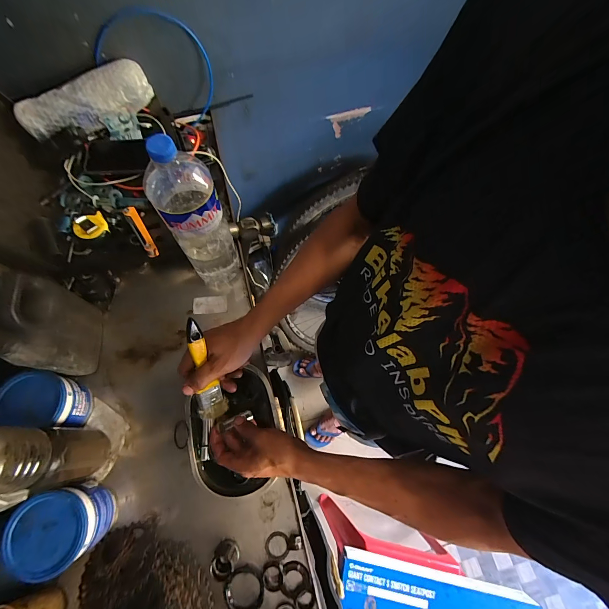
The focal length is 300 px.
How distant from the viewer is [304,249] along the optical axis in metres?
0.427

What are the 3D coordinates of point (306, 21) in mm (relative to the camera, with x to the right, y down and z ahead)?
(1, -586, 648)

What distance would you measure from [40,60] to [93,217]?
13.18 inches

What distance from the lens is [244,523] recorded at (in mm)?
476

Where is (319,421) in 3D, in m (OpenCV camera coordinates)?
(0.062, 0.510, 1.284)

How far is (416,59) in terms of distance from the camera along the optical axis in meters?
0.877

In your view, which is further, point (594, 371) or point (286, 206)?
point (286, 206)

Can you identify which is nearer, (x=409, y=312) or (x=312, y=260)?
(x=409, y=312)

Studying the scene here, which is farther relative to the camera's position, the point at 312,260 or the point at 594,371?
the point at 312,260

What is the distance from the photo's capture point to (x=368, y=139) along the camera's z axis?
0.981 meters

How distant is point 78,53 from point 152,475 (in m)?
0.803

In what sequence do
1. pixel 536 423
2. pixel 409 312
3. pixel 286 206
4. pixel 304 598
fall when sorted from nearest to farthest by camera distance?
pixel 536 423, pixel 409 312, pixel 304 598, pixel 286 206

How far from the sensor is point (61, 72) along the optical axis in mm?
620

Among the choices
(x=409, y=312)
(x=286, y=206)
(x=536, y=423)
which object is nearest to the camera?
(x=536, y=423)

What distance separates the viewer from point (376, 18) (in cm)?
72.2

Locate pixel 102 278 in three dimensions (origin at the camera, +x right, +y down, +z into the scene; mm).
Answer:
(-419, -52, 605)

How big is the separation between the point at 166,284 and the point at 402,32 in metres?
0.848

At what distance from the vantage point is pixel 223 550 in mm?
443

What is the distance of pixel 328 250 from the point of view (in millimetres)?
422

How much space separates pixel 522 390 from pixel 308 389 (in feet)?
3.960

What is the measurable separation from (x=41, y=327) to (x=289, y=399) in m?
0.589

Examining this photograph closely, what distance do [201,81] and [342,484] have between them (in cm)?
84.4

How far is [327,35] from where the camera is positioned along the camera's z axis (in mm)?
716
